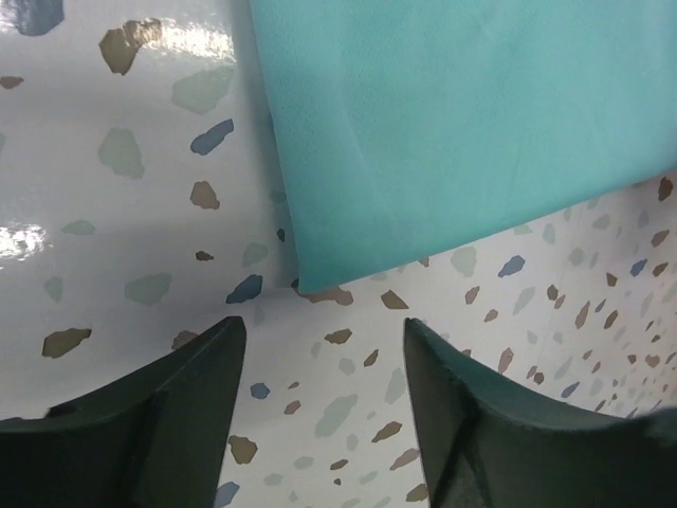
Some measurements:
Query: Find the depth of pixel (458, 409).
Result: around 8.2 centimeters
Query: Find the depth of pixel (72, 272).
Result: around 13.0 centimeters
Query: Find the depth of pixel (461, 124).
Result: around 16.3 centimeters
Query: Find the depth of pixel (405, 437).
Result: around 23.6 centimeters
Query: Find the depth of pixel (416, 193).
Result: around 16.5 centimeters
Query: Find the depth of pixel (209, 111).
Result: around 13.3 centimeters
